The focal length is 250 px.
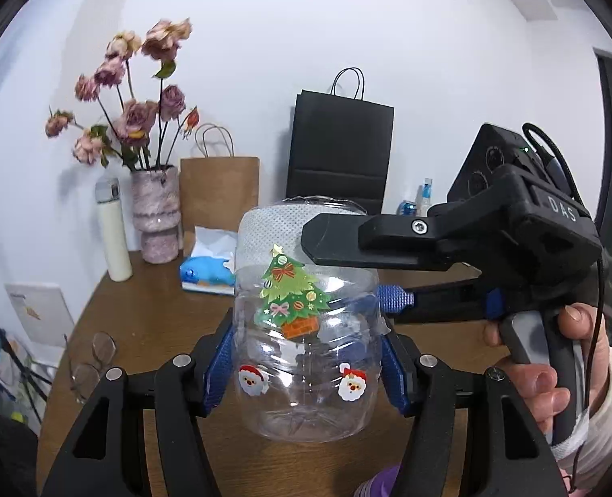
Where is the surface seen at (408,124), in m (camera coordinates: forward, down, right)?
(0.722, -0.425, 0.352)

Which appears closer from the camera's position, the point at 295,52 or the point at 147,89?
the point at 147,89

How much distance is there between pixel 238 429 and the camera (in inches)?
9.24

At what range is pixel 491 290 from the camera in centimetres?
12.1

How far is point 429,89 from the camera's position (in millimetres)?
685

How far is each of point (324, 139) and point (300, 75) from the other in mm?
224

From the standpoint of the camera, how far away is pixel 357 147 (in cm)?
57.5

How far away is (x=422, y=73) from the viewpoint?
0.65 metres

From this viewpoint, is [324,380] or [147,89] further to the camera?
[147,89]

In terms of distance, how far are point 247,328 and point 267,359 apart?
13 mm

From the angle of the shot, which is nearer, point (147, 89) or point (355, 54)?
point (147, 89)

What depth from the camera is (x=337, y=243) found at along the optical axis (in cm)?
8.3

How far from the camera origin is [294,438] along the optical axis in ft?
0.24

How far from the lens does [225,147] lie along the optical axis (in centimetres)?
59.2

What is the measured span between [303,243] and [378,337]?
4.4 centimetres

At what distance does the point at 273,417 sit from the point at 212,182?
59.2cm

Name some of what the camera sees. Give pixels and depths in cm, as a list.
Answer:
- cup [306,334]: 7.7 cm
- white flask [113,229]: 41.7 cm

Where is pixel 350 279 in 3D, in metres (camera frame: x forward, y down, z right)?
(0.085, 0.011, 0.016)
